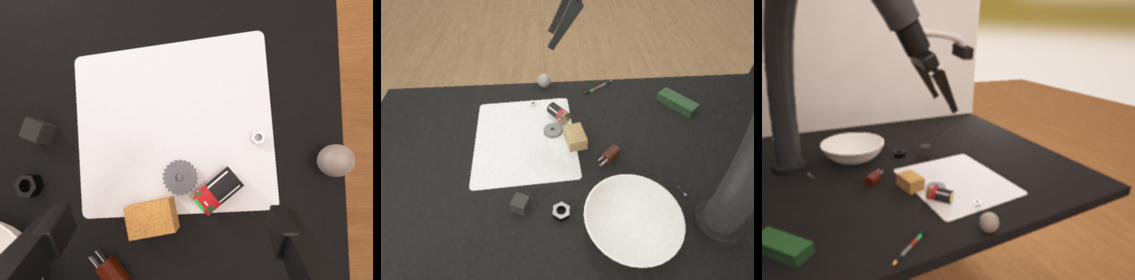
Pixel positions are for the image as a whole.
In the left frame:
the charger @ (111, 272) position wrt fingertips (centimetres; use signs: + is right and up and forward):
[-10, -22, 12]
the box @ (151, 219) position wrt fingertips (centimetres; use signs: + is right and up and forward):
[-4, -15, 15]
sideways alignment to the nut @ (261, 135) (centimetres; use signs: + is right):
10
